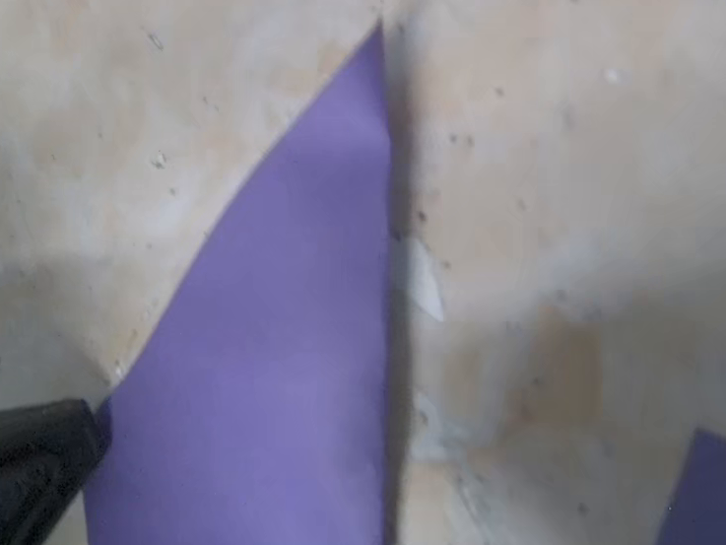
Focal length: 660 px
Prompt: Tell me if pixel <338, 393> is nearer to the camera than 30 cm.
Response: yep

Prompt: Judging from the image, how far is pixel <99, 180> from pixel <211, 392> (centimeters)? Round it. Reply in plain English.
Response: The estimated distance from pixel <211, 392> to pixel <99, 180> is 7 cm.

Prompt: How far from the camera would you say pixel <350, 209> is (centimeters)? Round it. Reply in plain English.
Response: Seen from the camera, pixel <350, 209> lies at a depth of 14 cm.

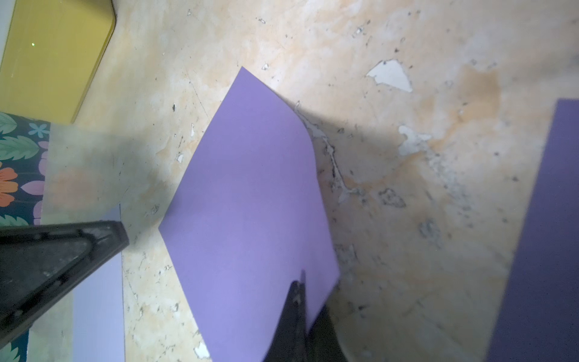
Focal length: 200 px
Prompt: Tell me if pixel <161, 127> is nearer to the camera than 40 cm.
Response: yep

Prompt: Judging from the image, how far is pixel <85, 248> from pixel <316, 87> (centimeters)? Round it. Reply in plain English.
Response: The estimated distance from pixel <316, 87> to pixel <85, 248> is 14 cm.

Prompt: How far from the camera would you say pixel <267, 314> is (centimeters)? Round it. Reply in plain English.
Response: Seen from the camera, pixel <267, 314> lies at a depth of 11 cm.

